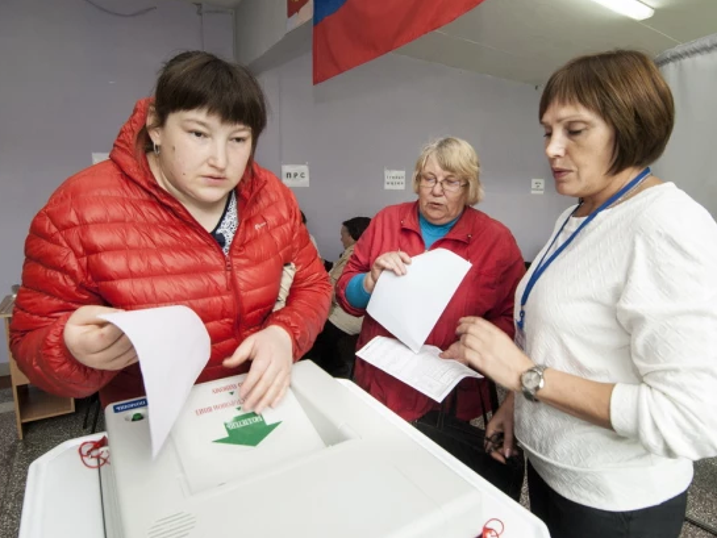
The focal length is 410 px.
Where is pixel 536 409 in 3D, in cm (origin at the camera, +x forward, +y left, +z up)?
(77, -33, -26)

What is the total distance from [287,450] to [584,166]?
2.18 ft

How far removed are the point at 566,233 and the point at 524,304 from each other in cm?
16

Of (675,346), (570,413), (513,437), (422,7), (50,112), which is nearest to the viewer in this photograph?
(675,346)

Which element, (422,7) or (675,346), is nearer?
(675,346)

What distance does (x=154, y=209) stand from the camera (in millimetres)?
700

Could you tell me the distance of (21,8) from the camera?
2.59 m

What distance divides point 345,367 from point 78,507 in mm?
2262

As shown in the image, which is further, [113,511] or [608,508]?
[608,508]

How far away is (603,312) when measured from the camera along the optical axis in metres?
0.64

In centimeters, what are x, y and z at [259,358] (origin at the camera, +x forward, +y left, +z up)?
(65, 16, -14)

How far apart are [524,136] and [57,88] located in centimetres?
462

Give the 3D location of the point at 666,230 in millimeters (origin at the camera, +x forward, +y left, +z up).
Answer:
(571, -430, 53)

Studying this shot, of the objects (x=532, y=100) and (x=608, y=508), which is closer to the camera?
(x=608, y=508)

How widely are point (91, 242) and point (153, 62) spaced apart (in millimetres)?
2967

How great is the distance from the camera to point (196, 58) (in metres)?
0.66

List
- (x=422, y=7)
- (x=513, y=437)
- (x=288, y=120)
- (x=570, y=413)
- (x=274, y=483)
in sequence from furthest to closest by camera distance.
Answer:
1. (x=288, y=120)
2. (x=422, y=7)
3. (x=513, y=437)
4. (x=570, y=413)
5. (x=274, y=483)

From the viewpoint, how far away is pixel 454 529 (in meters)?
0.42

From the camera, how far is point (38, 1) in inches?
103

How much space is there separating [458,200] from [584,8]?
2.49m

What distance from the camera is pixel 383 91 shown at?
3840 mm

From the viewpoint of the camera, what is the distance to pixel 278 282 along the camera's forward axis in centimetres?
83

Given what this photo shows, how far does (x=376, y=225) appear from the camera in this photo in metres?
1.38
